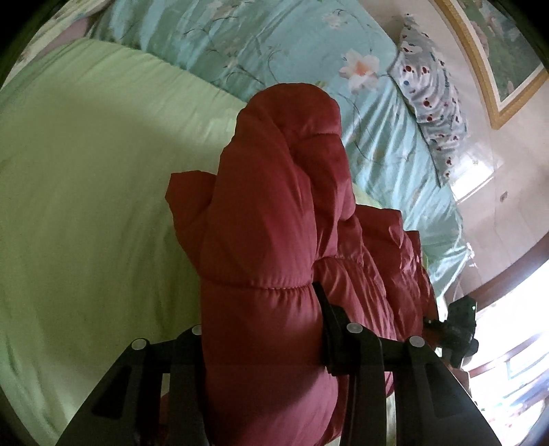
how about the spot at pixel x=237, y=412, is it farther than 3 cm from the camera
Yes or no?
yes
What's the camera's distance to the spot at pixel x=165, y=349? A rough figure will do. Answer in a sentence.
The z-distance from the camera to the spot at pixel x=165, y=349 is 7 cm.
